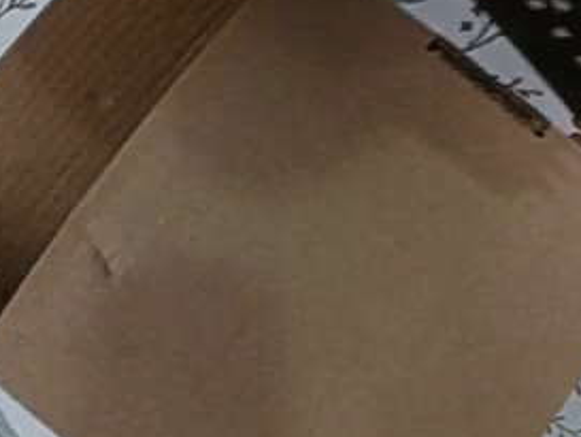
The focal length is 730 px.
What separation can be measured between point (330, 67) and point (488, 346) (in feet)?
0.208

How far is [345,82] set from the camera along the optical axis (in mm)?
143

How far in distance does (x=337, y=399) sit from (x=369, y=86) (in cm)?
6.2

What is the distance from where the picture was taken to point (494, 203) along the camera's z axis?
0.458ft

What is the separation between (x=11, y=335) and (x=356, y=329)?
0.069m

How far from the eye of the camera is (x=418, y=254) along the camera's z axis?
5.45 inches

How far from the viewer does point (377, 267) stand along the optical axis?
0.138 meters

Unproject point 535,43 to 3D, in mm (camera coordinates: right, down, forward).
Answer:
(33, -24, 94)

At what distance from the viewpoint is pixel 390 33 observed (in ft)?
0.474

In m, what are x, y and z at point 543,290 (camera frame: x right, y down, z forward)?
(0.050, 0.014, 0.137)

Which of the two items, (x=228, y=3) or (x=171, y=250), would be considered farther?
(x=228, y=3)

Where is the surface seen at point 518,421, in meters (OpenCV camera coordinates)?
(0.044, 0.040, 0.134)

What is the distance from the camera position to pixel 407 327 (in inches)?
5.38

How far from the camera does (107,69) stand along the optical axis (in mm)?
192

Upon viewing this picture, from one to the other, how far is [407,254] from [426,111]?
0.029m

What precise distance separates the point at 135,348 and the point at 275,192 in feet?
0.132

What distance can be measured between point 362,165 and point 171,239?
0.131 ft

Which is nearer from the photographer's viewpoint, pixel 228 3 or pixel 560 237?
pixel 560 237

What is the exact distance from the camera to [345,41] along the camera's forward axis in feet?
0.474

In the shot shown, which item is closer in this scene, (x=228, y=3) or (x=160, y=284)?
(x=160, y=284)

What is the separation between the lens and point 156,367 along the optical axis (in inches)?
5.36
